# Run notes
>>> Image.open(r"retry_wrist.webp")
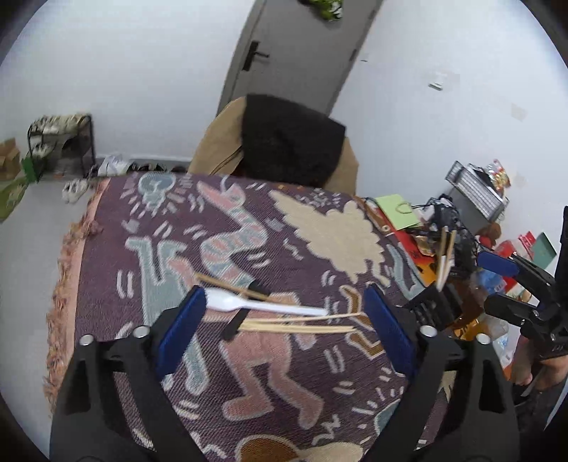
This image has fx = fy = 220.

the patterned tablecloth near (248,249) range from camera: 34.6 centimeters
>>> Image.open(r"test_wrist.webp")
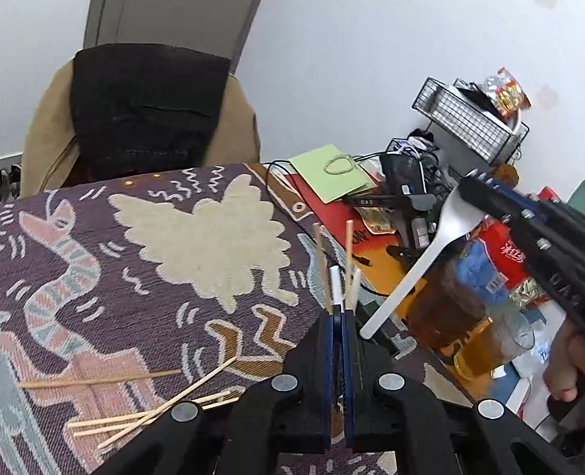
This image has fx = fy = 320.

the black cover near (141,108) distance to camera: 48.6 centimeters
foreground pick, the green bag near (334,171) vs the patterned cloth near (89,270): the patterned cloth
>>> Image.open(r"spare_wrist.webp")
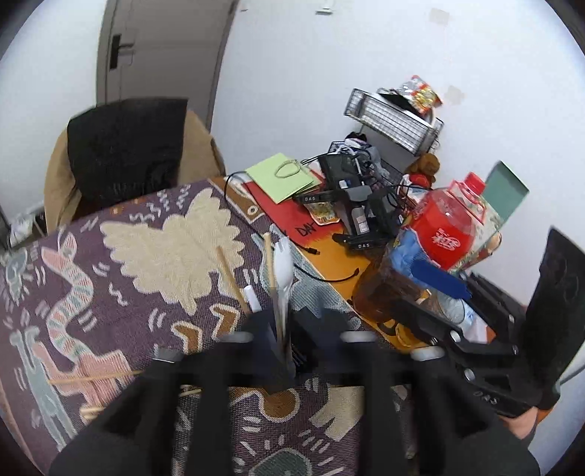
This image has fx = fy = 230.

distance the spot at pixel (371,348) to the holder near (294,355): 14.2 centimeters
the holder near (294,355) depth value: 19.3 centimeters
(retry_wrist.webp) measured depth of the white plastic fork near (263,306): 27.4 centimeters
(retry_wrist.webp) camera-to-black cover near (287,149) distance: 54.4 centimeters
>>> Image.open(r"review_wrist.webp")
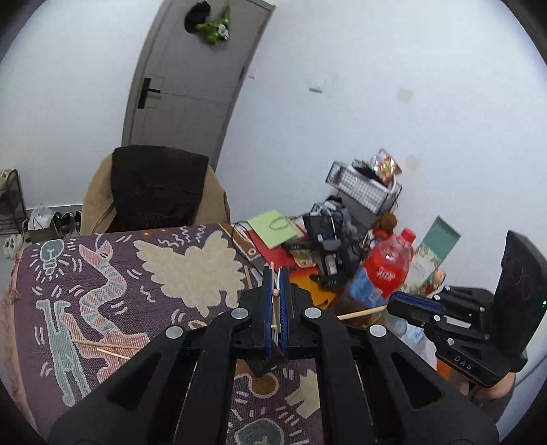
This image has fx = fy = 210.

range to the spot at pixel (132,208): 50.0 centimeters
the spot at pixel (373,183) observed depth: 64.6 centimeters
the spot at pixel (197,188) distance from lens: 61.2 centimeters
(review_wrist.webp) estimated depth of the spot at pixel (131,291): 33.8 centimeters
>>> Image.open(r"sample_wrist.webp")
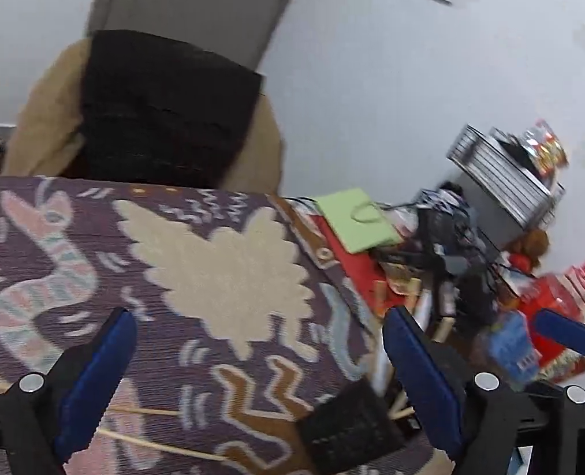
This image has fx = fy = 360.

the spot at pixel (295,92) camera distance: 145.2 centimeters
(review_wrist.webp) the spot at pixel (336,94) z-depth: 87.3 centimeters
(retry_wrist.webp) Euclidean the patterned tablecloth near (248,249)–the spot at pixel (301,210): 17.6 centimeters
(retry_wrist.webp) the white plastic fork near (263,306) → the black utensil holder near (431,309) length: 24.5 centimeters
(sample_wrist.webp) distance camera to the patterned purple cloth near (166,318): 35.4 centimeters
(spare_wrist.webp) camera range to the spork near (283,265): 18.3 centimeters
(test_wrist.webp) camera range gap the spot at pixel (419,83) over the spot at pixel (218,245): 38.4 centimeters
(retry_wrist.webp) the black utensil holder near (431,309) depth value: 25.0 centimeters
